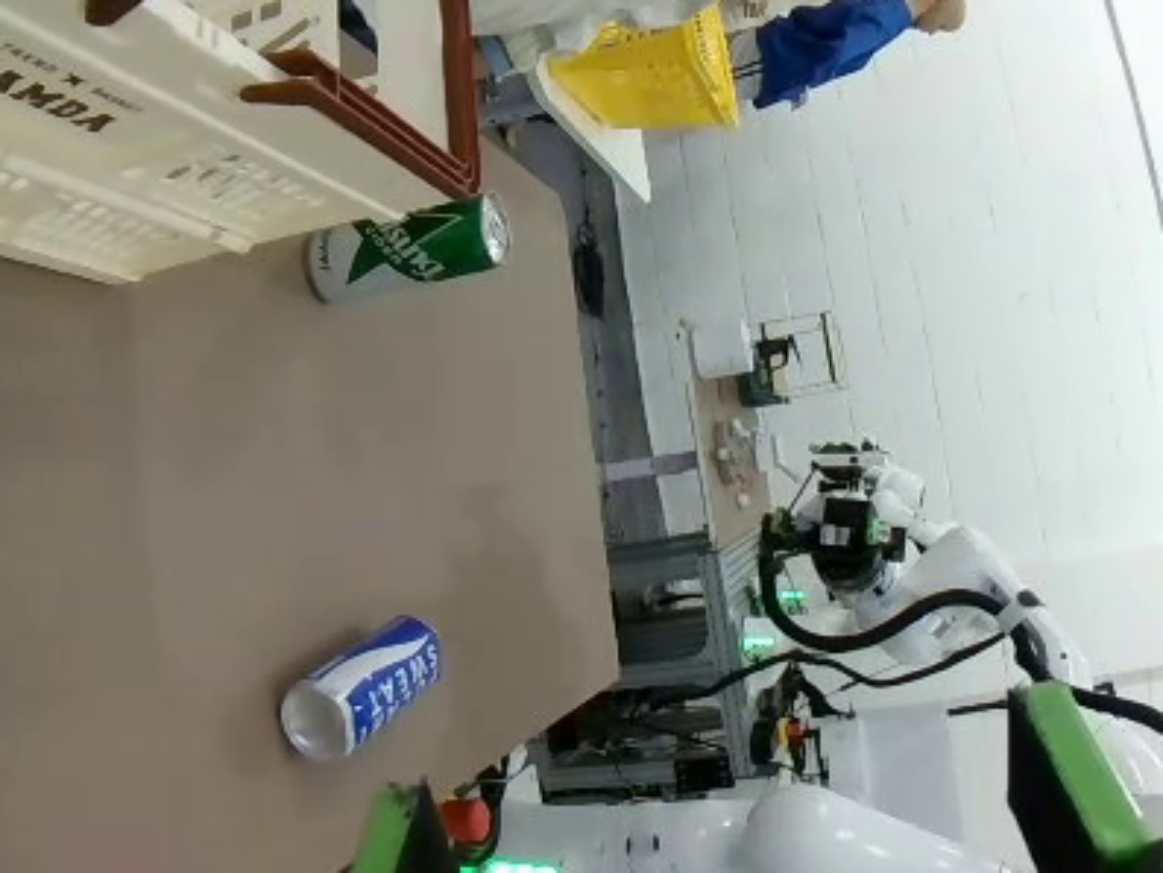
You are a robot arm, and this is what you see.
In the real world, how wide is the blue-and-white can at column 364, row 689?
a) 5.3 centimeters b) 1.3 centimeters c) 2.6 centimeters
a
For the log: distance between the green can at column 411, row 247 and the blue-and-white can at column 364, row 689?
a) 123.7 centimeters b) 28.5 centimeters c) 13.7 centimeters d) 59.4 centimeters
b
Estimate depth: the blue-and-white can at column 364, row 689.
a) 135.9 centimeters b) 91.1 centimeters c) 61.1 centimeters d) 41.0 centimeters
c
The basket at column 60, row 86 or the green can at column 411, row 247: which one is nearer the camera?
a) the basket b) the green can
a
